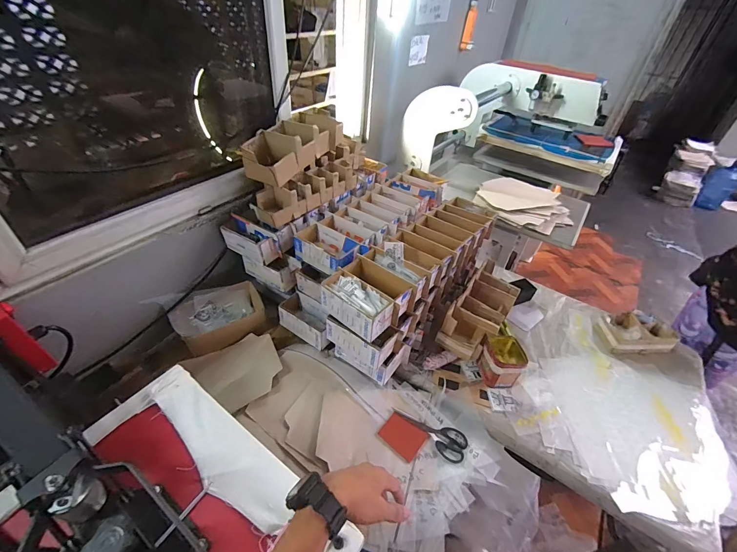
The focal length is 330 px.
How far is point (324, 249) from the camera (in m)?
0.855
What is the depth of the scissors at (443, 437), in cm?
77.1
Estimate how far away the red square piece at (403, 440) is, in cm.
75.3
